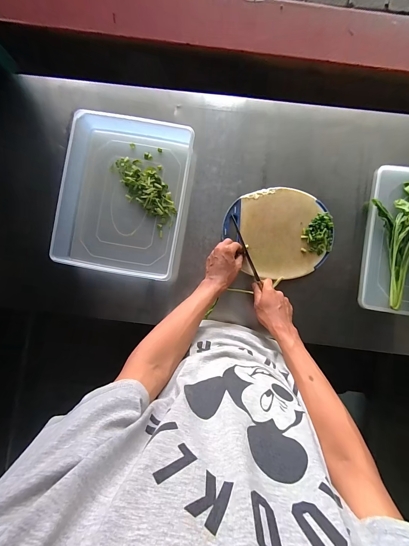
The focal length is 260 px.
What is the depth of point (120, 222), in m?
0.59
